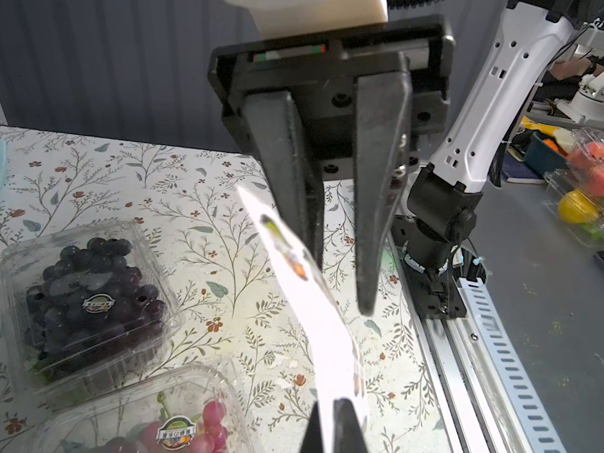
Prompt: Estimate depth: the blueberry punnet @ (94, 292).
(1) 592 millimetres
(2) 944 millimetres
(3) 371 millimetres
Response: 3

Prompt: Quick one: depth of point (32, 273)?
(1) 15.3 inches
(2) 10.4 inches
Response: 1

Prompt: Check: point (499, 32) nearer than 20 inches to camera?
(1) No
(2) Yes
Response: 2

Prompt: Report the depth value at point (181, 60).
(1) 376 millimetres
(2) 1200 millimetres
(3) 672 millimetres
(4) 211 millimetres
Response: 3

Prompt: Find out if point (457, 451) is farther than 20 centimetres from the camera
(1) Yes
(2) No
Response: 1

